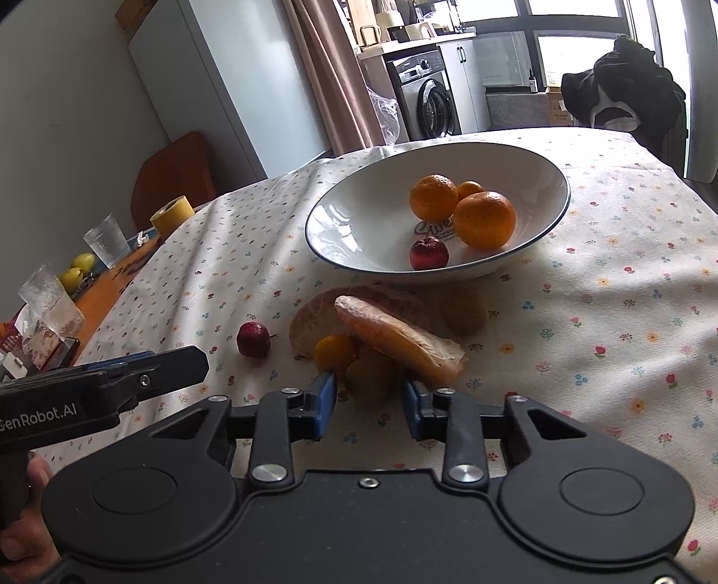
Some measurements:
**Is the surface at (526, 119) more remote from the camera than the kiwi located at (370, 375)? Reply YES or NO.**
YES

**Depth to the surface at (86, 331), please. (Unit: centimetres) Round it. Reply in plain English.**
From the lens, the surface at (86, 331) is about 37 centimetres away.

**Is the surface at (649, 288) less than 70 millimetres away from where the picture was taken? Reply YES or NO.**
NO

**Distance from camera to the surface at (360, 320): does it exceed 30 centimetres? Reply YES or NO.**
NO

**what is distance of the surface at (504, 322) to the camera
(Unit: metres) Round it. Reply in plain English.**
Along the camera's viewing axis, the surface at (504, 322) is 0.18 metres out.

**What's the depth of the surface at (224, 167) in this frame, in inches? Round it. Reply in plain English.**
The camera sees the surface at (224, 167) at a depth of 41 inches.

